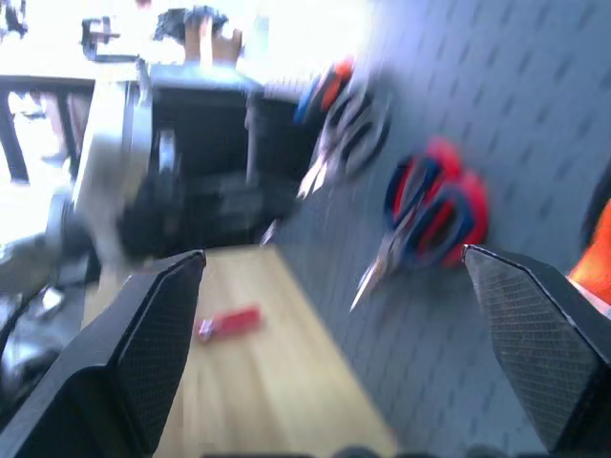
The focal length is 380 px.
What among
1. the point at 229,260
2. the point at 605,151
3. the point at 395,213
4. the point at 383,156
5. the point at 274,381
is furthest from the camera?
the point at 229,260

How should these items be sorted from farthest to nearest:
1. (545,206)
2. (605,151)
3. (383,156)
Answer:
(383,156)
(545,206)
(605,151)

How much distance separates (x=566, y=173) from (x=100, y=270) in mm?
263

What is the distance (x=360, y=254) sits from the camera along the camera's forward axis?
1.279ft

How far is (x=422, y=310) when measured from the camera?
30.8cm

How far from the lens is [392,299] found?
1.131ft

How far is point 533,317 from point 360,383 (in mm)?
379

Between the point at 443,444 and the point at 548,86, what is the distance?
0.274 metres

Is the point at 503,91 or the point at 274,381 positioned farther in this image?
the point at 274,381

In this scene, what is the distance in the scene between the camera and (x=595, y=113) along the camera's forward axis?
18.2 cm

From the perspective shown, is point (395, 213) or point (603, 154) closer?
point (603, 154)

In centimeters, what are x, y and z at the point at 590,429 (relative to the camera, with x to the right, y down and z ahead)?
(4.9, 3.5, 6.3)

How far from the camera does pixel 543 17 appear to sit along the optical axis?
0.201 m

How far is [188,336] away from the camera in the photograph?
0.092 meters

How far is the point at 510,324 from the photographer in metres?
0.084

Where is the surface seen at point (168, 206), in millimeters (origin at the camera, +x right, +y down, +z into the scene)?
(-73, -11, 209)

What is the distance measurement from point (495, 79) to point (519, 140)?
43mm

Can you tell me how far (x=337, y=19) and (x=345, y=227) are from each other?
0.749 ft

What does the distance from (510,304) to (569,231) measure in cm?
14.8

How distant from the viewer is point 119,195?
0.602ft

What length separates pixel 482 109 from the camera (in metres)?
0.239

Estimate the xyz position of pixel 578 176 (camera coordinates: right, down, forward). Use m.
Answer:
(0.144, -0.026, 0.190)

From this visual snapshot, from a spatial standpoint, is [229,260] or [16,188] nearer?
[16,188]
